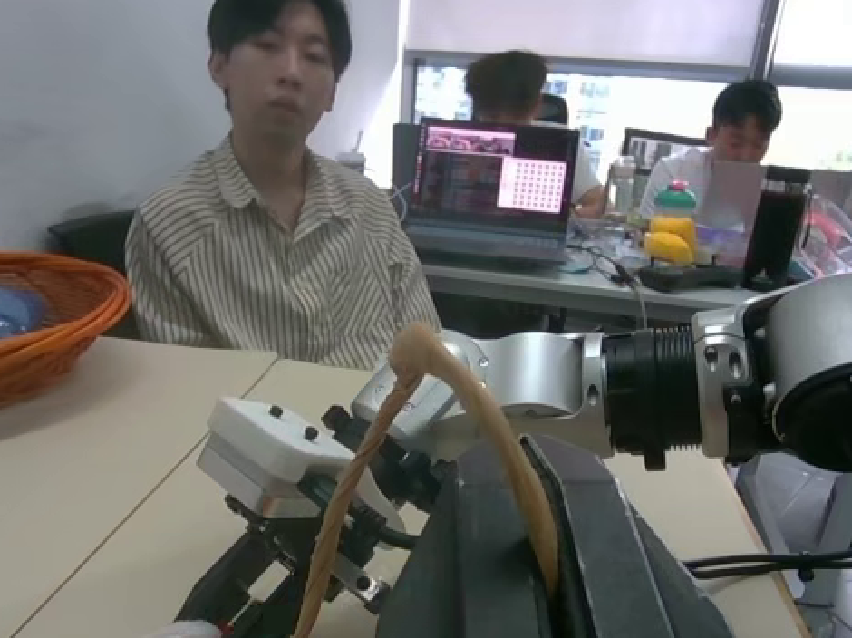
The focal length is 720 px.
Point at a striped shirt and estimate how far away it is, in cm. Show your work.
Position in the image: (325, 292)
Edges: (132, 232), (421, 271)
Apparent size = √((421 − 132)² + (271 − 232)²) = 292 px
Actual size ≈ 39.1 cm
Depth = focal length × actual size / apparent size = 720 × 39.1 / 292 = 96.4 cm
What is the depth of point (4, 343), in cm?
55.9
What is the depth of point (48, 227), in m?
0.95
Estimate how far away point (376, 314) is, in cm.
99.7
